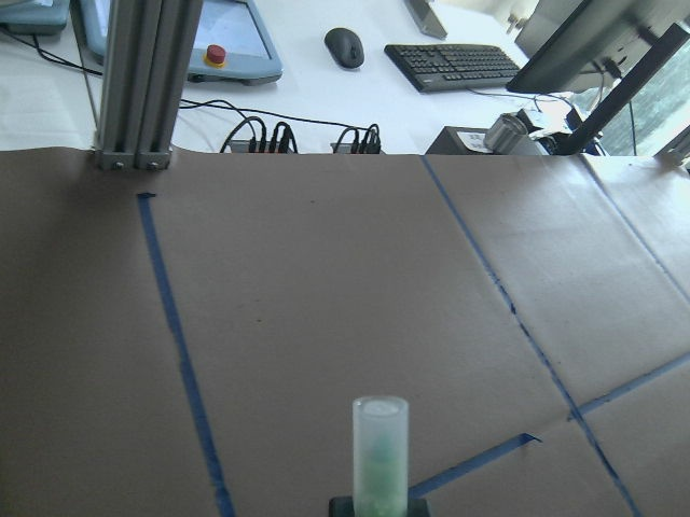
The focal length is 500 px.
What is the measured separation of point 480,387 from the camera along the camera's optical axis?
1.728 feet

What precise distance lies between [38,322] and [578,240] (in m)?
0.729

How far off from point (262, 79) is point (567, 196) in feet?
1.812

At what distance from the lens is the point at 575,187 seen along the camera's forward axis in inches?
34.96

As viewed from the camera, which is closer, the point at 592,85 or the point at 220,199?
the point at 220,199

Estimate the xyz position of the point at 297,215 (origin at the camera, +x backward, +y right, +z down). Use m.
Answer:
(-0.561, -0.054, -0.051)

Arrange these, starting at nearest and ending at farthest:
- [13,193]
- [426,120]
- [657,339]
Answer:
1. [13,193]
2. [657,339]
3. [426,120]

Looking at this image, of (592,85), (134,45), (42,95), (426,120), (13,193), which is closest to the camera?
(134,45)

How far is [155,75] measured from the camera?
1.386ft

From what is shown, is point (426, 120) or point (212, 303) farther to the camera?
point (426, 120)

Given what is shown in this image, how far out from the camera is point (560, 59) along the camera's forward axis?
0.898 m

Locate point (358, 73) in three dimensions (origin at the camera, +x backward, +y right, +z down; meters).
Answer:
(-1.004, 0.026, -0.376)

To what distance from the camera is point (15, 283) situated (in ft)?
1.281

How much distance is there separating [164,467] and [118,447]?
0.116 feet

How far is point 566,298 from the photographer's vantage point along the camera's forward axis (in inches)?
26.90

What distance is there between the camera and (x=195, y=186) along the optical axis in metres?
0.524

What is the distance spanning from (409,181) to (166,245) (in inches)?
13.77

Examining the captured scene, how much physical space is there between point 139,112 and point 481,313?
422 millimetres

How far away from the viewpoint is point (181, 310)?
1.430 ft

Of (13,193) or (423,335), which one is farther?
(423,335)

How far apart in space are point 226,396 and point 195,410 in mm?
28

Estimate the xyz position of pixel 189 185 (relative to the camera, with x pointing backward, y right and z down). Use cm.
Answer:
(-52.1, -16.2, -7.9)

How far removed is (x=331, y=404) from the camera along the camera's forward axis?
1.456 ft
